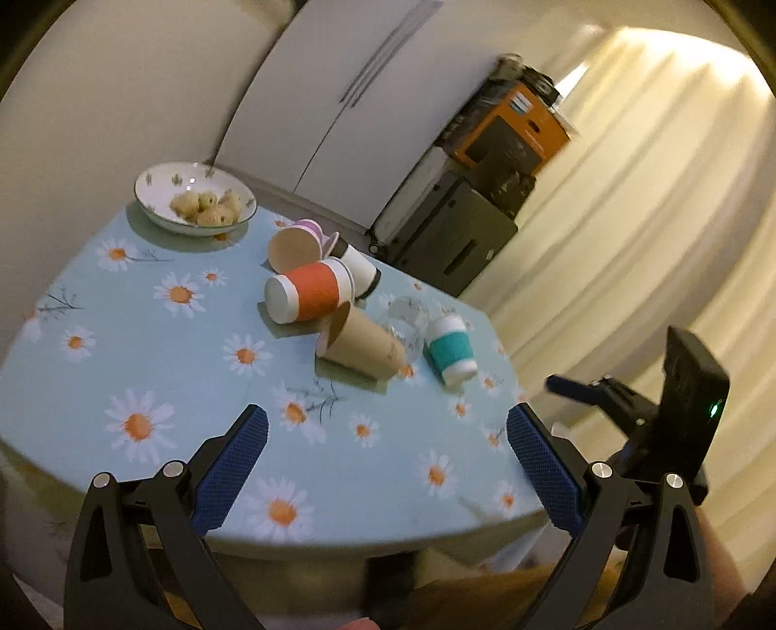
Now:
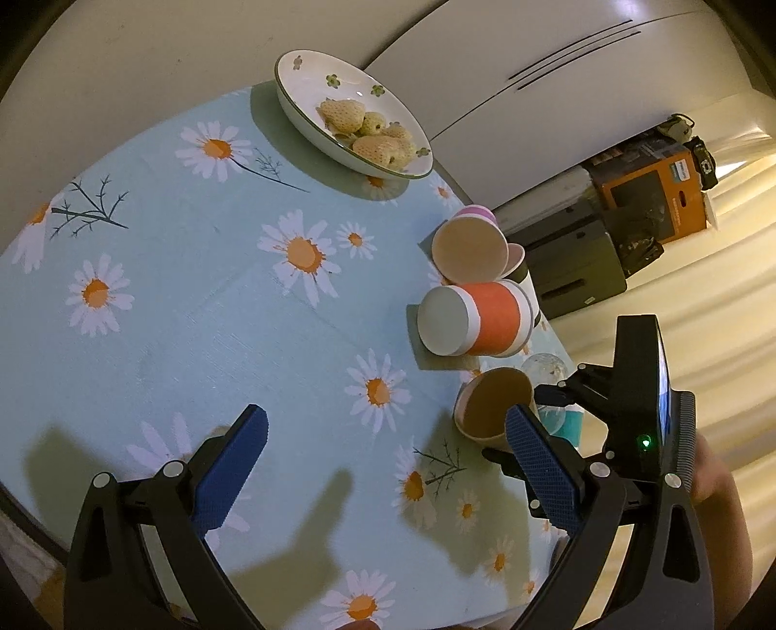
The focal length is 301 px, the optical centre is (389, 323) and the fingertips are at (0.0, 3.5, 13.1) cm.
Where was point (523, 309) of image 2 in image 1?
[339, 273]
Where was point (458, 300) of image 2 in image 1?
[279, 283]
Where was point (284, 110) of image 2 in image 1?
[148, 216]
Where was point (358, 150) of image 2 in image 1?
[200, 222]
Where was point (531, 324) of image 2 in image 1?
[361, 282]
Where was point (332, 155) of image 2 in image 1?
[184, 232]
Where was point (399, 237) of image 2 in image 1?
[244, 265]
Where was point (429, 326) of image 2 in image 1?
[274, 310]
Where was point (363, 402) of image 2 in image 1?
[237, 363]
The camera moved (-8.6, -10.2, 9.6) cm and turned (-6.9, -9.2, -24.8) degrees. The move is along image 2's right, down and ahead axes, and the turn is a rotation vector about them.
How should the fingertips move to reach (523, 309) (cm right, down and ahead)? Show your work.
Same point in image 1: (339, 273)
Lens distortion: too large to triangulate
Depth ≈ 25.0 cm
Right of the camera ≈ 11.9 cm
Down from the camera ≈ -1.3 cm
From the fingertips = (right, down, depth) - fingertips = (11.9, -1.3, 25.0) - (0.0, 3.5, 13.1) = (11.9, -4.8, 11.9) cm
Between the fingers? no
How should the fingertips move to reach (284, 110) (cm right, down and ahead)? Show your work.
Same point in image 1: (148, 216)
Lens distortion: too large to triangulate
Depth ≈ 19.5 cm
Right of the camera ≈ -8.9 cm
Down from the camera ≈ -18.0 cm
From the fingertips = (right, down, depth) - fingertips = (-8.9, -18.0, 19.5) - (0.0, 3.5, 13.1) = (-8.9, -21.5, 6.4) cm
Between the fingers? no
